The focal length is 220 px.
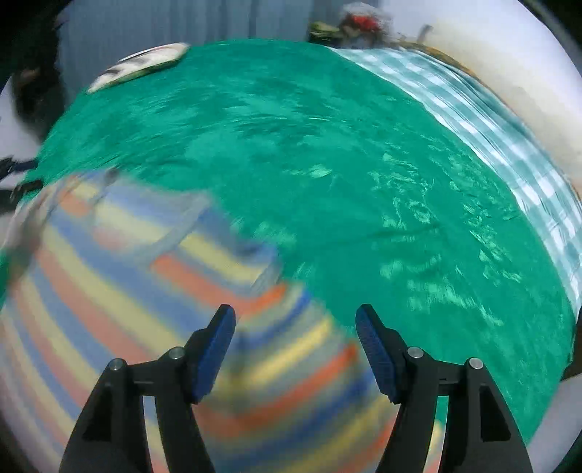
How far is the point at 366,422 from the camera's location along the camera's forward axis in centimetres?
11.9

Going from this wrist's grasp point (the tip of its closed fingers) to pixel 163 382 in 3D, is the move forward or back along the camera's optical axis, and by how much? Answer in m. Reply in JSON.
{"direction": "back", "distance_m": 0.074}

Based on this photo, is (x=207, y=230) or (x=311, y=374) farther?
(x=207, y=230)

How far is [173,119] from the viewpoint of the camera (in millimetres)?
284

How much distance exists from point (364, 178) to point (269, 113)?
190 mm

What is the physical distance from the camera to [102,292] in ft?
0.456

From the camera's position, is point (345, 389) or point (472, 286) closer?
point (345, 389)

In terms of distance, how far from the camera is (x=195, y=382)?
0.062m

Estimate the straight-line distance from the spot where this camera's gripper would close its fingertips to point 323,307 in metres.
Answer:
0.040

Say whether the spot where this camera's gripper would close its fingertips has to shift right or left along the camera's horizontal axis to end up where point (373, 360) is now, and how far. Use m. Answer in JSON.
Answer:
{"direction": "right", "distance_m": 0.034}

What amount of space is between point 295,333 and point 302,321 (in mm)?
11

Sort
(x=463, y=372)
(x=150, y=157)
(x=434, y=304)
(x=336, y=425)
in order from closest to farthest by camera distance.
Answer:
1. (x=463, y=372)
2. (x=336, y=425)
3. (x=434, y=304)
4. (x=150, y=157)

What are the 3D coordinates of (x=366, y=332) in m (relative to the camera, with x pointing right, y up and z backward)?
(0.035, -0.040, -0.099)

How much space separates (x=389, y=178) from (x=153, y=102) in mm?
477

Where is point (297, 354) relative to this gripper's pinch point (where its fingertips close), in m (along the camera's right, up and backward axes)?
(0.001, -0.034, -0.010)

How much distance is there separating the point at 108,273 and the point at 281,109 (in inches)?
13.44

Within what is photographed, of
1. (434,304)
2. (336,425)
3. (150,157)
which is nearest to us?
(336,425)

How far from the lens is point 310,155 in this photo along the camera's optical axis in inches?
10.20

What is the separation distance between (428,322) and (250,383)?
0.512 feet

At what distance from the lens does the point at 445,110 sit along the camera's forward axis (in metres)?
0.577

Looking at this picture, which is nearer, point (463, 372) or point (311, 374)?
point (463, 372)

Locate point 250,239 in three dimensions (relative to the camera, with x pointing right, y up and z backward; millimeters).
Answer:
(-35, 8, -183)

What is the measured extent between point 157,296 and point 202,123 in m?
0.263

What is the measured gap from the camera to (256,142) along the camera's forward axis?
0.261 metres

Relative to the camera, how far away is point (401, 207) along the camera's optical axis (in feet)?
0.769

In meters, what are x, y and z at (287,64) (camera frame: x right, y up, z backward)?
(-0.019, 0.573, -0.521)

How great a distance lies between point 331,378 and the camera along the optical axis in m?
0.135
